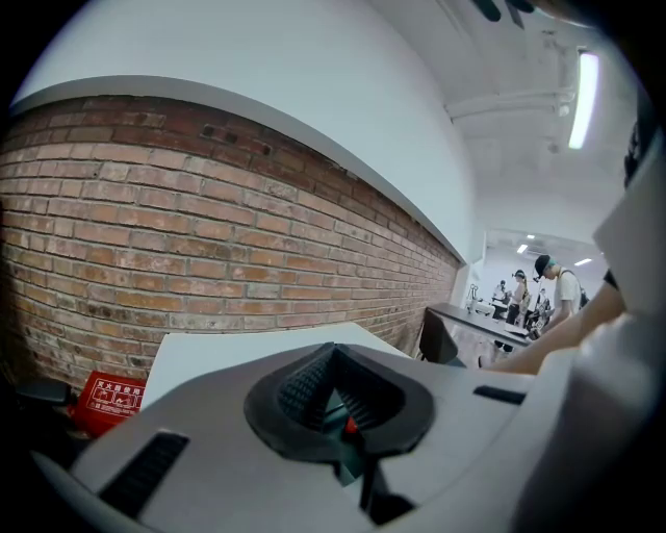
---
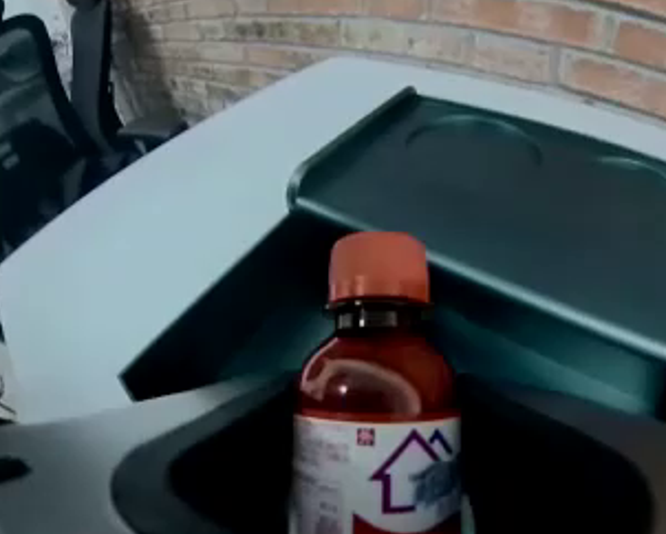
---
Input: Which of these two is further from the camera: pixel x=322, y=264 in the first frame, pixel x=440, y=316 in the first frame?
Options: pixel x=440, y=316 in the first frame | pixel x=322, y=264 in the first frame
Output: pixel x=440, y=316 in the first frame
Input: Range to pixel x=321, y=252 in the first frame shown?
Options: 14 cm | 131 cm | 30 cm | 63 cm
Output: 63 cm
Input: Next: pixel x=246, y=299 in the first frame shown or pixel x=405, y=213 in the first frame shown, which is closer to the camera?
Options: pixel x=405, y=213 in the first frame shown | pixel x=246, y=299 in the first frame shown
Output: pixel x=246, y=299 in the first frame shown
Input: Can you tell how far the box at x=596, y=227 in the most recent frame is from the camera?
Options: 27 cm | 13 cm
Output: 13 cm
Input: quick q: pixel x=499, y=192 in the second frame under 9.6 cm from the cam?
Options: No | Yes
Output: No
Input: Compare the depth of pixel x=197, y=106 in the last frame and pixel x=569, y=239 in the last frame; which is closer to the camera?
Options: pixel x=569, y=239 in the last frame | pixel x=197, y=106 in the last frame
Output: pixel x=569, y=239 in the last frame
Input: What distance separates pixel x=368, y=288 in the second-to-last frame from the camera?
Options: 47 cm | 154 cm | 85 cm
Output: 85 cm
